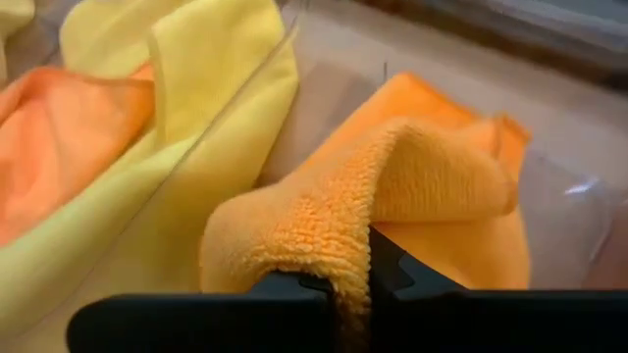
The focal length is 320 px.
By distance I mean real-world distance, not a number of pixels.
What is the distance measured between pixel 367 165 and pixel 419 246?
56 millimetres

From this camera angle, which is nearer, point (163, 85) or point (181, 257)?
point (181, 257)

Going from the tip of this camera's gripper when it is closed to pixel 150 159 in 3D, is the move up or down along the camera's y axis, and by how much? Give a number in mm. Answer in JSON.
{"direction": "up", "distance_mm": 24}

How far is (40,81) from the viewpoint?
269 millimetres

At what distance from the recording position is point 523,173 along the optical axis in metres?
0.17

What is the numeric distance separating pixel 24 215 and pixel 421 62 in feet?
0.96

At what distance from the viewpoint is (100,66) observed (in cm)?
26.6

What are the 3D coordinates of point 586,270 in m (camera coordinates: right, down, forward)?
(0.127, 0.045, 0.147)

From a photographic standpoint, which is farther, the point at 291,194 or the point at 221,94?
the point at 221,94

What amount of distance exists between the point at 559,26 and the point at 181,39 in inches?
8.53

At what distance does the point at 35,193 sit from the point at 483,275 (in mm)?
287

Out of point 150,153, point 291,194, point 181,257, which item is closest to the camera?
point 291,194

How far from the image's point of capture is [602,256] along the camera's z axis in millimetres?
147

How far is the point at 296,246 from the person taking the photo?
70 millimetres

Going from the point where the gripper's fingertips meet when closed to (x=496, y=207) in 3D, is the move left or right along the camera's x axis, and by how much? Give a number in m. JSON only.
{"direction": "right", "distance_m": 0.062}

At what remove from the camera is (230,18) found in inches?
8.16

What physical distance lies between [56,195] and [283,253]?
23.0 cm

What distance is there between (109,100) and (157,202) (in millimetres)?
160

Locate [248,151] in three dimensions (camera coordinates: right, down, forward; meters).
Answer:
(-0.033, -0.012, 0.167)

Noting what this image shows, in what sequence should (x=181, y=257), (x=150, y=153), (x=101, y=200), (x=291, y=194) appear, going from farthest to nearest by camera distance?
(x=150, y=153) > (x=181, y=257) > (x=101, y=200) > (x=291, y=194)

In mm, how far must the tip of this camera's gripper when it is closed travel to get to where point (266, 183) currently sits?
102

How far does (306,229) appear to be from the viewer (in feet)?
0.24

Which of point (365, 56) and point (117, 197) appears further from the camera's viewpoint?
point (365, 56)

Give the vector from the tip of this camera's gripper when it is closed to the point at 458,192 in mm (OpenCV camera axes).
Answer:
(44, -12, 11)

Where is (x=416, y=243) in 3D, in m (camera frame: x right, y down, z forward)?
(0.042, 0.028, 0.128)

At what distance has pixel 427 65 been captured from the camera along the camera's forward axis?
8.06 inches

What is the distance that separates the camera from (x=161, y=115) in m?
0.20
